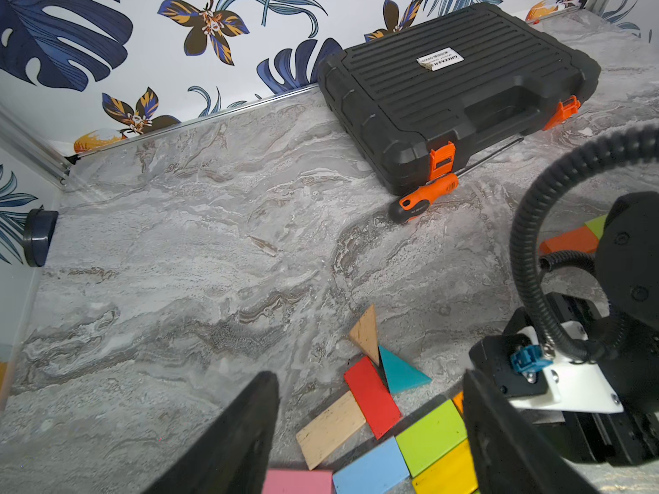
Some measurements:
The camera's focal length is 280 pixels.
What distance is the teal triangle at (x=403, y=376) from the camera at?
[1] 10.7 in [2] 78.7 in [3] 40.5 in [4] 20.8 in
1
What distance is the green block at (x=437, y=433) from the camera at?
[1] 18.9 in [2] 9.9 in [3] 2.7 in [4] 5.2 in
2
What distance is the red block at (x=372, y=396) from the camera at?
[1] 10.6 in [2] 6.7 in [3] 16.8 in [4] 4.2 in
1
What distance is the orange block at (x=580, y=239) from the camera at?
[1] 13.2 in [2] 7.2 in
1
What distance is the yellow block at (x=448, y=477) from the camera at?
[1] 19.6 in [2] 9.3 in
2
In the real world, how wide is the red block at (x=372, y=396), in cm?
3.0 cm
